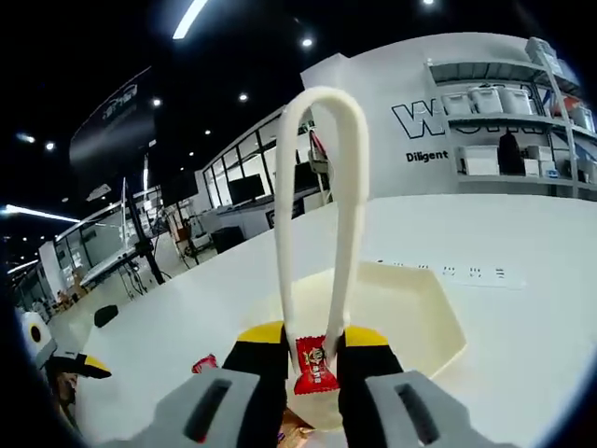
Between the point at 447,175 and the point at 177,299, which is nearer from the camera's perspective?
the point at 177,299

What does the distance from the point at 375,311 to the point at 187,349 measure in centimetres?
24.8

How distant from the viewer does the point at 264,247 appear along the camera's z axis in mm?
556

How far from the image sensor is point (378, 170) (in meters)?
2.321

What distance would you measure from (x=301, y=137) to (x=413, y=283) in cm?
363.8

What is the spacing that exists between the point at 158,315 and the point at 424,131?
8.631ft

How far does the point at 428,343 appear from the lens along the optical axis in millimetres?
131

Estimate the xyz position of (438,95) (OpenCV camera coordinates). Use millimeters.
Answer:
(1122, -1215, 1099)

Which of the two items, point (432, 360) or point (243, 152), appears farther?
point (243, 152)

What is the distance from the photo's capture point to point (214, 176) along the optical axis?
4835 mm

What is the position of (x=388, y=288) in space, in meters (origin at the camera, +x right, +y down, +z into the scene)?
(0.099, 0.067, 0.226)

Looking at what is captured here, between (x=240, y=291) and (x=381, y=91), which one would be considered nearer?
(x=240, y=291)

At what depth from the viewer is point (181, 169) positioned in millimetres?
4201

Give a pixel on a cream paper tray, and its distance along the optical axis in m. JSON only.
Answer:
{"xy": [420, 317], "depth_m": 0.166}

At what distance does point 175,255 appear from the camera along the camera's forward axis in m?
3.656

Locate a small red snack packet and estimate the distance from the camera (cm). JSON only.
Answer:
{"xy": [315, 366], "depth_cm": 9.6}

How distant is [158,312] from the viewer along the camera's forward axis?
0.298 metres

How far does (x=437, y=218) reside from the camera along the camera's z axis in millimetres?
435

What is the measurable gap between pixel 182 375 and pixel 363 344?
0.714 ft
